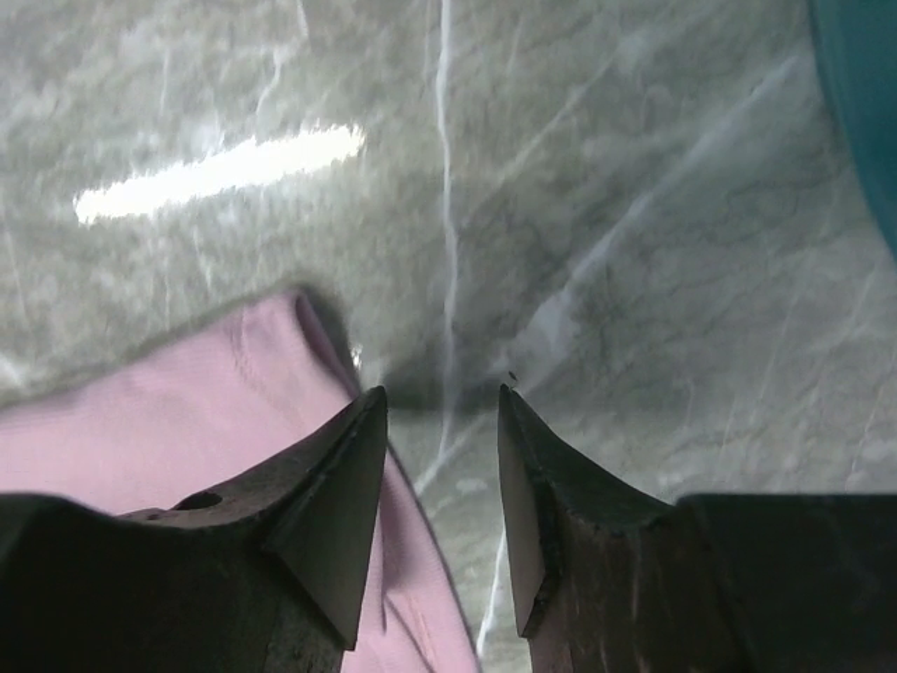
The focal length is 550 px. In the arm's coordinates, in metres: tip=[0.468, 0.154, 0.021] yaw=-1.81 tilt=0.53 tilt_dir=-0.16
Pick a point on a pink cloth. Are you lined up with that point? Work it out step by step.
Pink cloth: pixel (219, 400)
Going straight down, the gripper lands at: (441, 395)
Gap right in the image ~ -0.062 m
Gap up in the image ~ -0.002 m
Image right, in the arm's axes = (cos(yaw), sin(yaw)) = (cos(-1.81), sin(-1.81)) = (-0.237, -0.972)
Image up, in the arm's axes = (-sin(yaw), cos(yaw)) = (0.972, -0.237)
Move = gap right * image right + gap up * image up = -0.062 * (-0.237, -0.972) + (-0.002) * (0.972, -0.237) = (0.013, 0.061) m
New position = tip + move = (0.468, 0.154) + (0.013, 0.061) = (0.481, 0.215) m
Length of the move = sqrt(0.013**2 + 0.061**2) = 0.062 m
Lined up (within 0.02 m)? 0.062 >= 0.02, so no
